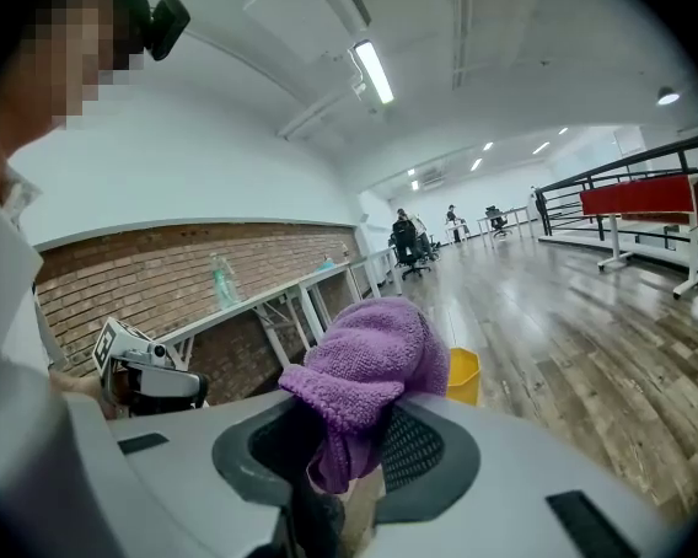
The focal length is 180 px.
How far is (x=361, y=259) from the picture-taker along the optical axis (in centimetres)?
180.8

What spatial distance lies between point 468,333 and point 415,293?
4.779 feet

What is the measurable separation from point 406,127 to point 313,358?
429.4cm

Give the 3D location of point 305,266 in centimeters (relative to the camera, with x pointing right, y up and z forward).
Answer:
(-52.4, 15.9, 220.7)

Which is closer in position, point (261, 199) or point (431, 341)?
point (431, 341)

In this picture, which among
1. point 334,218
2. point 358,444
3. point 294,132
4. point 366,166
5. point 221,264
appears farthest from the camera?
point 366,166

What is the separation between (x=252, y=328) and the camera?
1364 mm

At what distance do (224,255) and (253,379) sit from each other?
1.019 metres

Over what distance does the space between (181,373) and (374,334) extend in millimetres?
207

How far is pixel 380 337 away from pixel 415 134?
4.212m

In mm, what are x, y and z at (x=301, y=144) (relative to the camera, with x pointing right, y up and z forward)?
(-764, 2229, 2688)

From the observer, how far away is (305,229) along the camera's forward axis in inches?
94.33

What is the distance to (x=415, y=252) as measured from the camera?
360.5 centimetres

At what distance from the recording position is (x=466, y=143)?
2.727m

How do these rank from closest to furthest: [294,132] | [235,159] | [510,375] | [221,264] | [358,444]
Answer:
[358,444] → [510,375] → [221,264] → [235,159] → [294,132]

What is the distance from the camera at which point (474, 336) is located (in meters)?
1.113

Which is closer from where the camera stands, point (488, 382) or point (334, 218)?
point (488, 382)

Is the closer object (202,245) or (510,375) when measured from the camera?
(510,375)

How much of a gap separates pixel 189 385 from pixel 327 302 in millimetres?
2234

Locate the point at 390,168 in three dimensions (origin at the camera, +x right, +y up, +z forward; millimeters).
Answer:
(805, 2172, 3374)

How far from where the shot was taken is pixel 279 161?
2.112 meters

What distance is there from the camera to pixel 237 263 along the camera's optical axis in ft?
4.705

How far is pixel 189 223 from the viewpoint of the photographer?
108.1 cm
